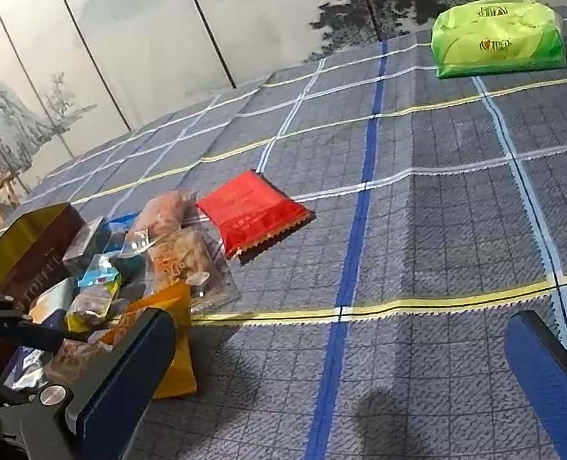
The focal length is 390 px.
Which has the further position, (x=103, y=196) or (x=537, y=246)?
(x=103, y=196)

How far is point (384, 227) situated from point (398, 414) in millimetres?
115

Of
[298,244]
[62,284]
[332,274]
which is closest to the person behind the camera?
[332,274]

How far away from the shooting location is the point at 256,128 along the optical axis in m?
0.44

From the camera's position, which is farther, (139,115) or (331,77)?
(139,115)

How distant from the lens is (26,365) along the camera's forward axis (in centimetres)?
23.8

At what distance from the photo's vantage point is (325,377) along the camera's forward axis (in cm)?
16.3

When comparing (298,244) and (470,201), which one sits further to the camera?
(298,244)

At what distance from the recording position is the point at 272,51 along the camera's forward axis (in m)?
1.10

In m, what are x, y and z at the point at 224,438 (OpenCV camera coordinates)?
(-0.029, 0.094, 0.158)

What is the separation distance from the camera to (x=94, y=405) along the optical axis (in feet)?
0.23

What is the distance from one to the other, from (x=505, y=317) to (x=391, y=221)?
9.5cm

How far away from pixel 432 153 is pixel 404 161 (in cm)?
2.2

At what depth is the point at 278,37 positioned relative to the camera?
106.0 centimetres

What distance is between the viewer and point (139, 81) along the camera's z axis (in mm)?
1272

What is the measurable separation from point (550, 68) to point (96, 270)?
43.4cm

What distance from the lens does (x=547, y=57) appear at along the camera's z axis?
272 millimetres

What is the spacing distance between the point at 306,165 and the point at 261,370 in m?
0.19

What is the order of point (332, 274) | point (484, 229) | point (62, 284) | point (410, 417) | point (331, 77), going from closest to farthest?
point (410, 417) < point (484, 229) < point (332, 274) < point (62, 284) < point (331, 77)

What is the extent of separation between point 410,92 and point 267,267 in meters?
0.24

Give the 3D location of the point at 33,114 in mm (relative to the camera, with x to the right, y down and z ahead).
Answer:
(-1225, -512, 1539)

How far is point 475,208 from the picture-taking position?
7.88 inches

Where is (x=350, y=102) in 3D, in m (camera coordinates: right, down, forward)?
(0.069, -0.134, 0.394)
